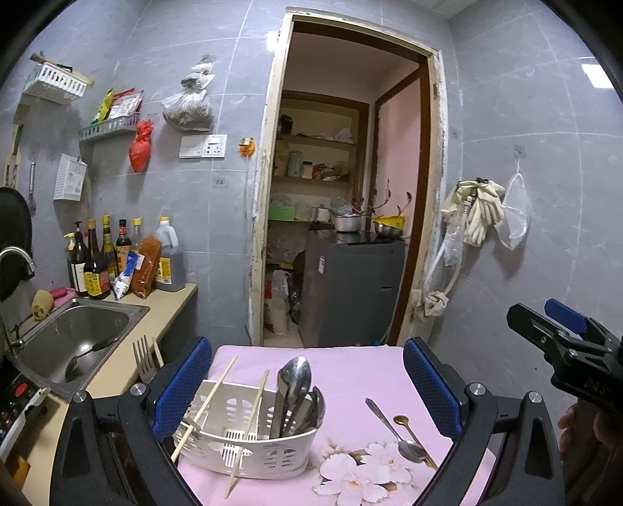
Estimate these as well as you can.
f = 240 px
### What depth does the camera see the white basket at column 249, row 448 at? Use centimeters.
18.4 centimetres

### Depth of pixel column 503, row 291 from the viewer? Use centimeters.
63.6 centimetres

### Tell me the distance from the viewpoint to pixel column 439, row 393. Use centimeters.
7.0 centimetres

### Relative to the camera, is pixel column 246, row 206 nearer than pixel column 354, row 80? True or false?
True

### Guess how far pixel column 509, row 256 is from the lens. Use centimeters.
61.3 centimetres

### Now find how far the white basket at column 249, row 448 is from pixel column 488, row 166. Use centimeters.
108.4 centimetres

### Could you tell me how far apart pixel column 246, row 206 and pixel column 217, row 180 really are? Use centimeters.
14.2 centimetres

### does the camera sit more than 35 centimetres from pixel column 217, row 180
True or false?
True

